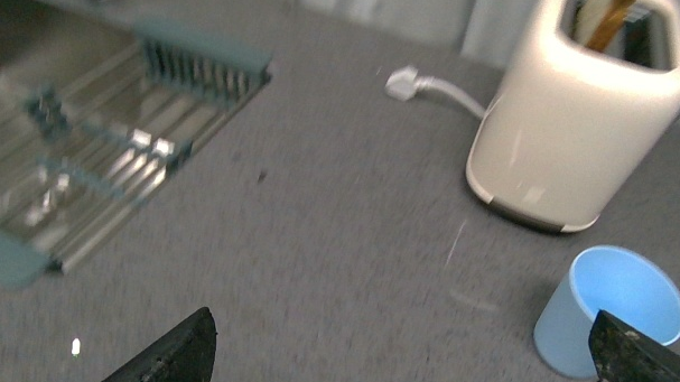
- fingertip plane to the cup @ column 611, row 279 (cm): 20.3
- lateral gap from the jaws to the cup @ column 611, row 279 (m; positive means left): -0.185
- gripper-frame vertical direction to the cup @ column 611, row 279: down
